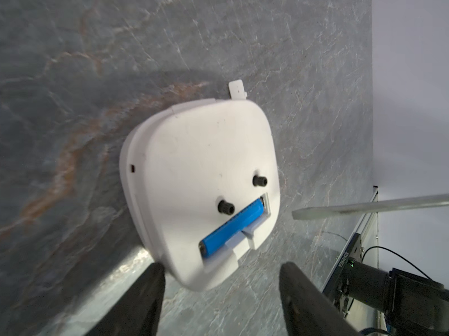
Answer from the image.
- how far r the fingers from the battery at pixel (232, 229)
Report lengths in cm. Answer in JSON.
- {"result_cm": 2.3}
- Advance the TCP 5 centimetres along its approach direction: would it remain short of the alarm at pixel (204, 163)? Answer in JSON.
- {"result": false}
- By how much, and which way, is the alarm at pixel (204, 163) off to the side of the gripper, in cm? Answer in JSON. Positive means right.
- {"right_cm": -0.7}
